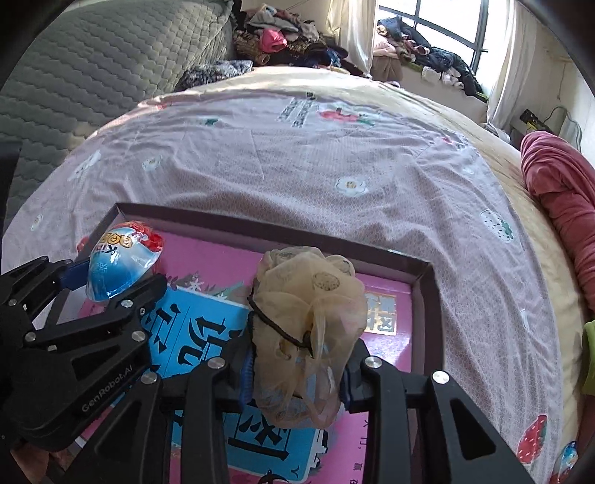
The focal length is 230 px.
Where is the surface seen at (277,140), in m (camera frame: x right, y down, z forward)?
(-0.025, -0.168, 0.291)

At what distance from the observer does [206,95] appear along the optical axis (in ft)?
1.48

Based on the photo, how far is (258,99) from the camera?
16.54 inches

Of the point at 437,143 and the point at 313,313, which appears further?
the point at 437,143

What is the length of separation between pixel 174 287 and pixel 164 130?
0.34m

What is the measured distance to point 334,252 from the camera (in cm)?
17.2

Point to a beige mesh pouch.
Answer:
(308,305)

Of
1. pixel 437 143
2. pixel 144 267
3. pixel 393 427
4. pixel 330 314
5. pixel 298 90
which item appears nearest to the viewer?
pixel 393 427

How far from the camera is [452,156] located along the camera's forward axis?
0.34m

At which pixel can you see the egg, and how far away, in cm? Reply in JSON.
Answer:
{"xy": [122, 268], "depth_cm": 11.7}

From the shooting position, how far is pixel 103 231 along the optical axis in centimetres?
16.8

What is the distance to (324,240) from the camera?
16.8 cm

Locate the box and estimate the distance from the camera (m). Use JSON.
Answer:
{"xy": [260, 226], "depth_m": 0.174}

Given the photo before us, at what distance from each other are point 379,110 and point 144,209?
22.07 inches

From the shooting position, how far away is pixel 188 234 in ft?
0.62

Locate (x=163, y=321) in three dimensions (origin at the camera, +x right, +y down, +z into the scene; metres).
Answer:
(-0.101, 0.047, 0.149)

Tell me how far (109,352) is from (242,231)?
13.4 centimetres

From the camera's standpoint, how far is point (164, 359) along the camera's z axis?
132mm

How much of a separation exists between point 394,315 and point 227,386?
136 mm

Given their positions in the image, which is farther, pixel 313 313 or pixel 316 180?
pixel 316 180
